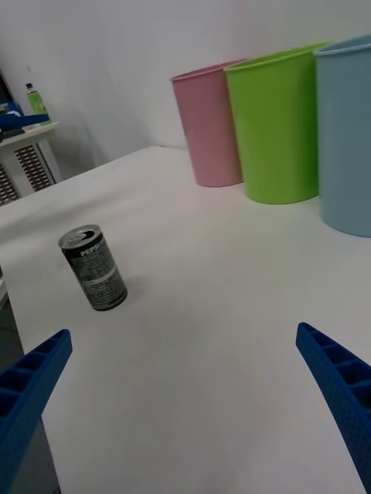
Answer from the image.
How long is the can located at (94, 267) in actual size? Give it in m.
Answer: 0.112m
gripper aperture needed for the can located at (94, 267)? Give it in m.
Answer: 0.049m
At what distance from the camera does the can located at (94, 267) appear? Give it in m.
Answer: 0.357m
